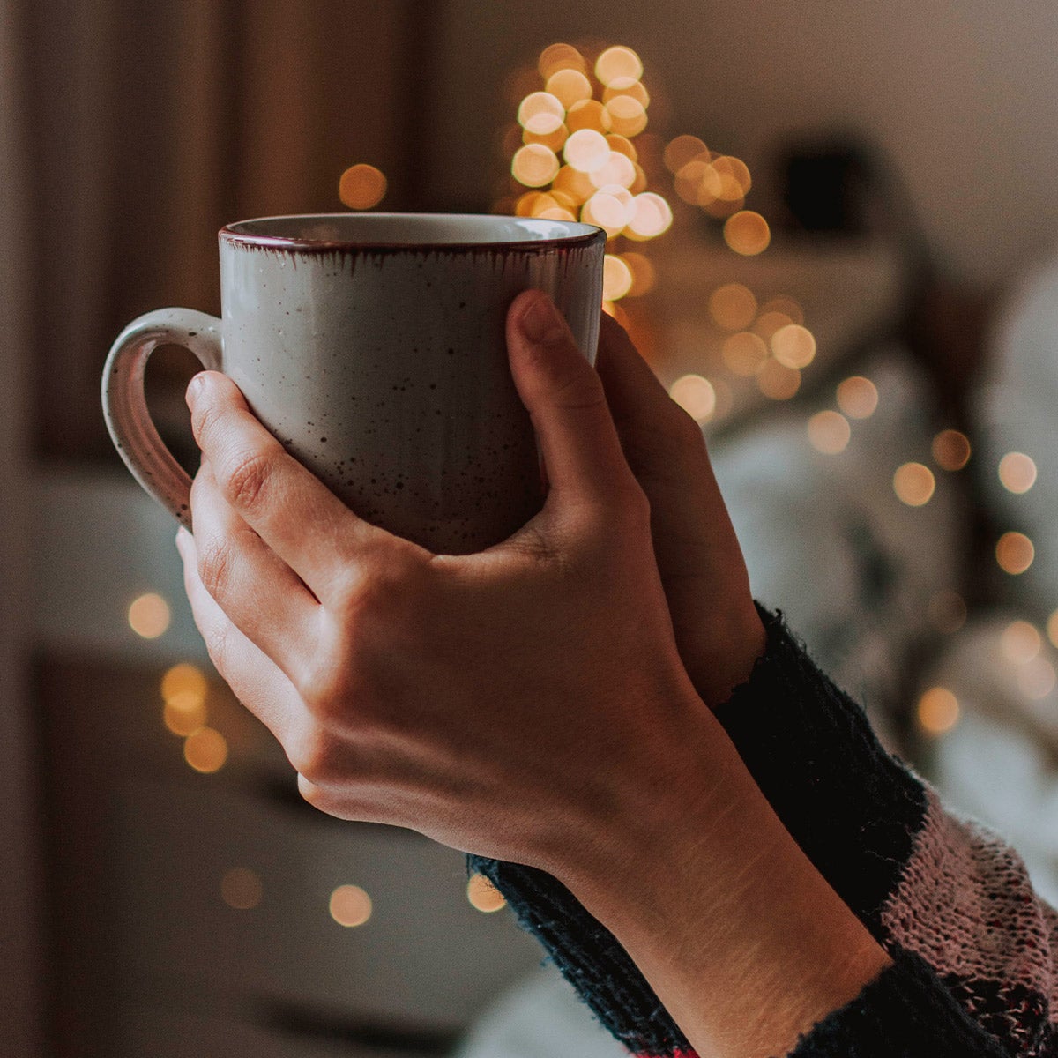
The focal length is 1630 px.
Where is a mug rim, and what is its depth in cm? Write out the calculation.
Pixel: (437, 244)
Endpoints: (218, 234), (605, 234)
Size in the image = 605 - 218 = 387 px
Actual size: about 8.9 cm
Distance from the camera = focal length * actual size / size in the image = 1630 * 8.9 / 387 = 37.5 cm
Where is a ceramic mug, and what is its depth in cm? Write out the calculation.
Pixel: (374, 361)
Endpoints: (102, 379), (593, 345)
Size in the image = sqrt((593 - 102)^2 + (379 - 345)^2) = 492 px
Actual size: about 11.5 cm
Distance from the camera = focal length * actual size / size in the image = 1630 * 11.5 / 492 = 38.1 cm
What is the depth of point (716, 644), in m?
0.44
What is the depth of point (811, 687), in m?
0.44
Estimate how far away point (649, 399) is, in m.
0.46
